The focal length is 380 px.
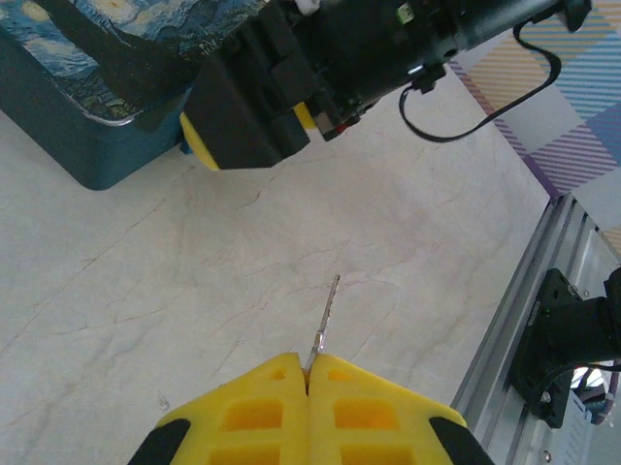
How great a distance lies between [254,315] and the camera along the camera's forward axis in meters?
0.261

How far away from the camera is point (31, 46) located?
0.177 metres

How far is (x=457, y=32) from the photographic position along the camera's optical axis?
0.162m

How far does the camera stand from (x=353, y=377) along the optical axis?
7.8cm

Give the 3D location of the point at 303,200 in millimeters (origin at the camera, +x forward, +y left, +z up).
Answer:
(325, 1, 29)

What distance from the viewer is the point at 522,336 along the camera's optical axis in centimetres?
40.4

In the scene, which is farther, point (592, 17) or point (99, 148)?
point (592, 17)

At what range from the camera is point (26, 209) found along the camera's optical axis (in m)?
0.216

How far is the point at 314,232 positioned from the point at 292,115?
14.2 centimetres

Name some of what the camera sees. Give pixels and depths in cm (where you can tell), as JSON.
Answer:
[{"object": "starry-night tin", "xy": [67, 107], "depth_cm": 18.1}, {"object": "pale bench", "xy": [127, 281], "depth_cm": 22.8}, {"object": "key", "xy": [327, 319]}]

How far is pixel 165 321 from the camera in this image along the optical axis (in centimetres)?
23.1

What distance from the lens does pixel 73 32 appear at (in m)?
0.191

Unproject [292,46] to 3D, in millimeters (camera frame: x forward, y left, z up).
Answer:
(161, 5, 80)

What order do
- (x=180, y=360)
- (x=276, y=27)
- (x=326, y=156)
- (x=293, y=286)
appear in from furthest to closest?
(x=326, y=156) → (x=293, y=286) → (x=180, y=360) → (x=276, y=27)

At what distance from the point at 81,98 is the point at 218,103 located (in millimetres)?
65

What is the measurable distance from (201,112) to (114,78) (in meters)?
0.048

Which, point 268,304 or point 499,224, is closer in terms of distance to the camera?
point 268,304

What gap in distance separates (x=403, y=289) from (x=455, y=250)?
101 millimetres
